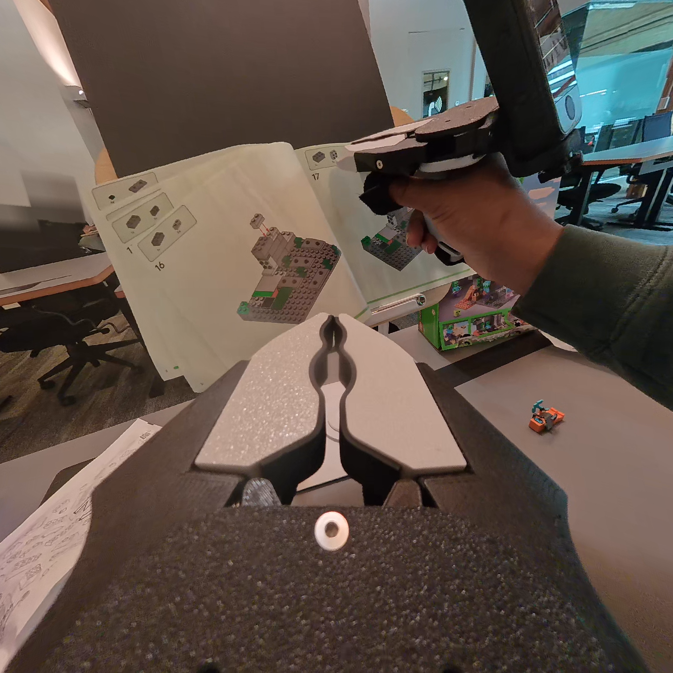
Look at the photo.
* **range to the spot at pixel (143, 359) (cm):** 212.0
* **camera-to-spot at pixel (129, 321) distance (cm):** 163.6
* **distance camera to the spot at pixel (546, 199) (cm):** 42.7
